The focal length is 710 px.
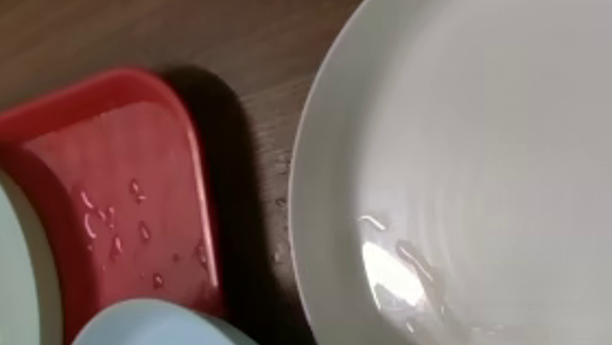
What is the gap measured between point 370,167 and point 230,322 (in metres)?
0.090

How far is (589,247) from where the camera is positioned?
0.208m

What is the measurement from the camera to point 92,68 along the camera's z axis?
1.121 feet

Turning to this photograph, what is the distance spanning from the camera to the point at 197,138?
0.923 ft

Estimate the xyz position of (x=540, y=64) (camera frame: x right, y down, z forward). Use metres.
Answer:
(0.073, -0.033, 0.215)

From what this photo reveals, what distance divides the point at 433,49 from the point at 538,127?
44 mm

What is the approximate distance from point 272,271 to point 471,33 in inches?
4.67

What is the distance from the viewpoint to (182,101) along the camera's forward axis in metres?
0.285

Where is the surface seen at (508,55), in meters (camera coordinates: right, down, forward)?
(0.064, -0.037, 0.220)

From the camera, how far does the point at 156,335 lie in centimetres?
29.6

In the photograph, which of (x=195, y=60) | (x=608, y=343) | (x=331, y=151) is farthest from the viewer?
(x=195, y=60)

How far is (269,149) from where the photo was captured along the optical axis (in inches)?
11.03

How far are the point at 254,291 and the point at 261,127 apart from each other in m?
0.065

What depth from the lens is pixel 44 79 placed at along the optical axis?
0.362 m

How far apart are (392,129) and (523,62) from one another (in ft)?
0.163

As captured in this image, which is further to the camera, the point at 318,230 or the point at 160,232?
the point at 160,232

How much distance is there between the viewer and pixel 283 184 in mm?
276

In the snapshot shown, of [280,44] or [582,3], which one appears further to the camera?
[280,44]

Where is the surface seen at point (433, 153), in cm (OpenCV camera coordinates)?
(4.3, -0.6, 23.5)

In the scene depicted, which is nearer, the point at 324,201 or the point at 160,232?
the point at 324,201

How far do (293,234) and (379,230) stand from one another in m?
0.030

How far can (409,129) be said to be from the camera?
0.239 metres

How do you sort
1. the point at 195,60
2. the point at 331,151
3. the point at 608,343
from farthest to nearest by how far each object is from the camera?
the point at 195,60 → the point at 331,151 → the point at 608,343
